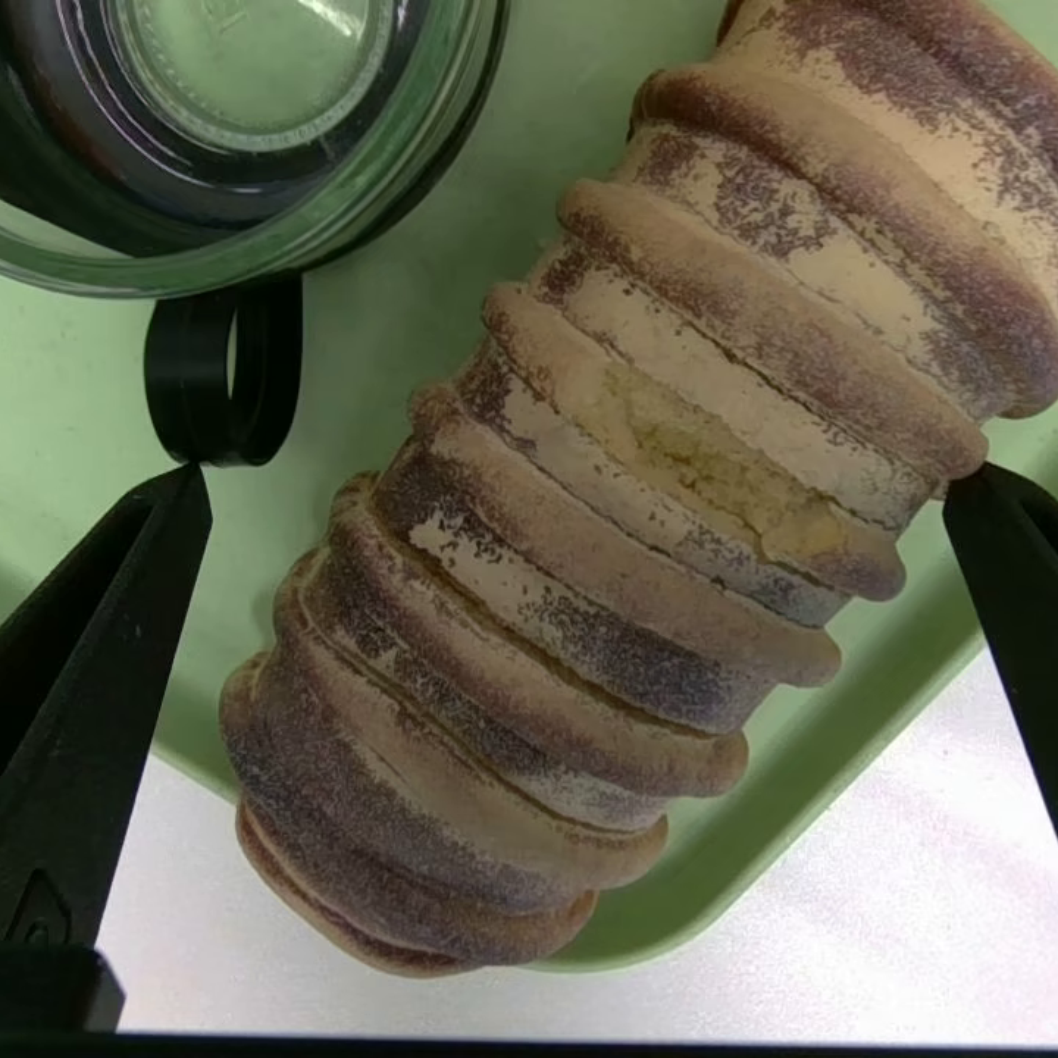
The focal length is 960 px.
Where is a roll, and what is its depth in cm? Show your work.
Location: (660, 485)
Edges: (482, 334), (834, 617)
Size in pixels = √((834 - 482)² + (617 - 334)²) = 452 px
Real size ≈ 5.7 cm
Distance from the camera = focal length · real size / size in pixels = 960 · 5.7 / 452 = 12.1 cm
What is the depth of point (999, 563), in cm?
10.3
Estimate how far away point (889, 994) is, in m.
0.181
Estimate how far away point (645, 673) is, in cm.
11.8
